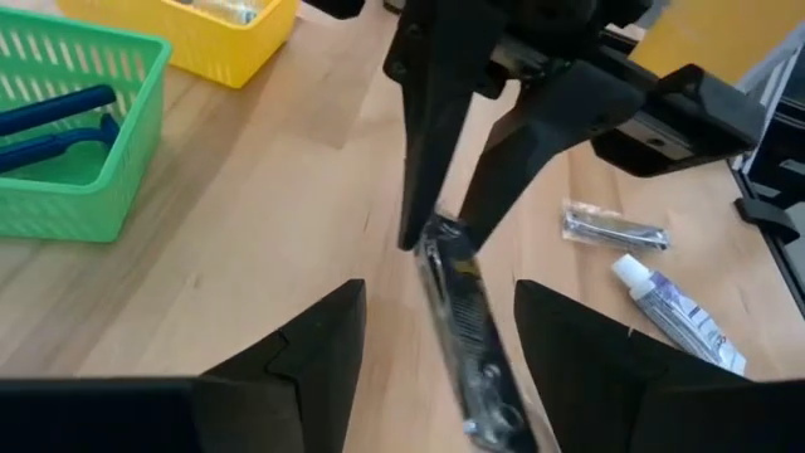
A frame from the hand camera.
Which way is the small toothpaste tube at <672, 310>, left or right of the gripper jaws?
right
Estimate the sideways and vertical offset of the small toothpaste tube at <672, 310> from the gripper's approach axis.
right: 161 mm / down: 82 mm
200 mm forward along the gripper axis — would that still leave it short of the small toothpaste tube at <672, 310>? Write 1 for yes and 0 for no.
0
